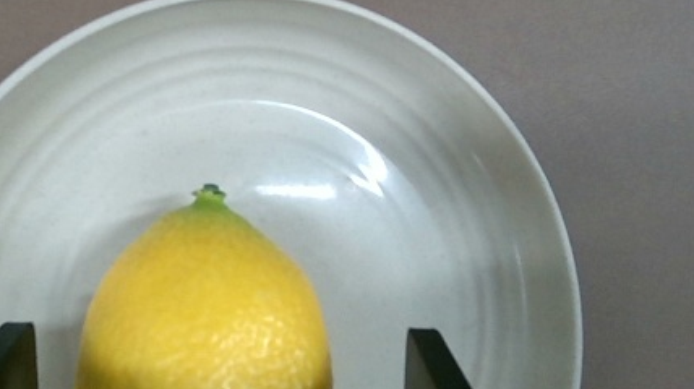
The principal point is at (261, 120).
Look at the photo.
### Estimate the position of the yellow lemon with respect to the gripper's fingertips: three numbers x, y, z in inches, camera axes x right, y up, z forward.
[0.0, 0.5, -1.4]

